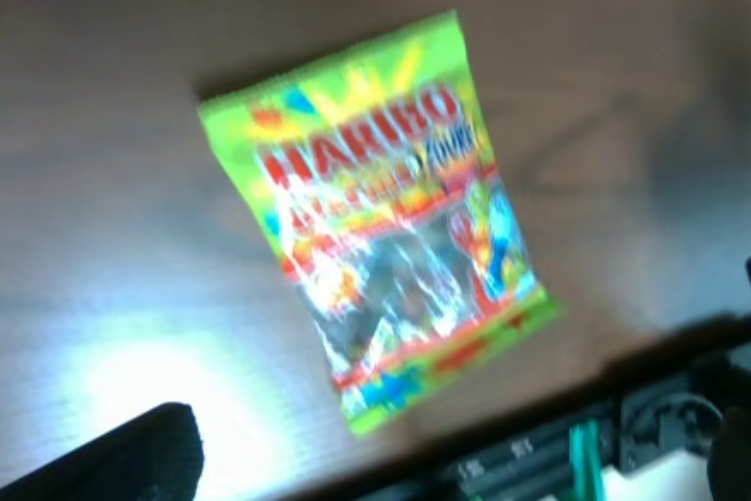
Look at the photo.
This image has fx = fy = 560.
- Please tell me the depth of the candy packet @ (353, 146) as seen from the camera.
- about 27.2 centimeters
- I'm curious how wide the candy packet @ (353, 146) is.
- about 12.8 centimeters
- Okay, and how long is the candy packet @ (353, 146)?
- about 19.0 centimeters
